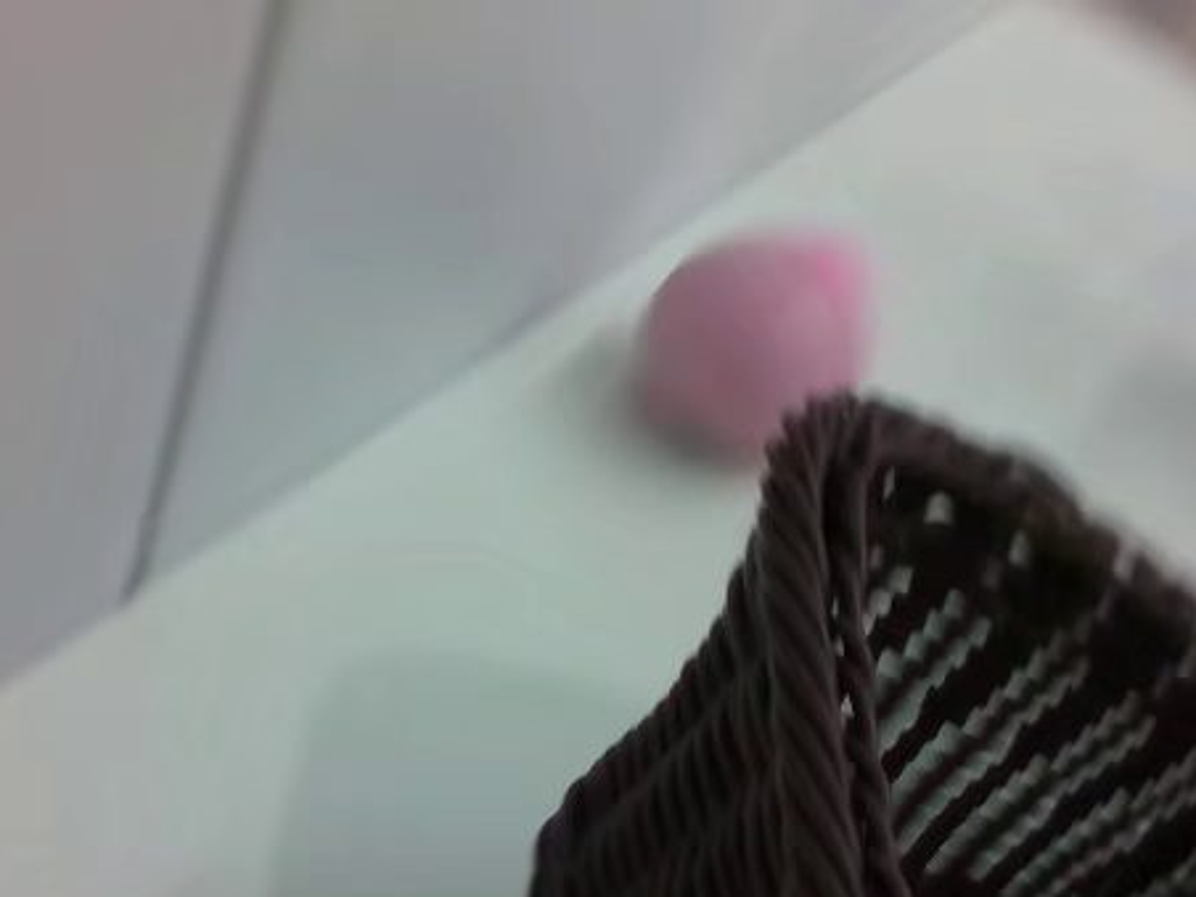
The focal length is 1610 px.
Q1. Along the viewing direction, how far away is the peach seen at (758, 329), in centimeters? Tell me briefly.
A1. The depth of the peach seen at (758, 329) is 44.7 cm.

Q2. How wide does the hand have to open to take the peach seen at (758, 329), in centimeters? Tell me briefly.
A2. The peach seen at (758, 329) has a width of 6.6 cm.

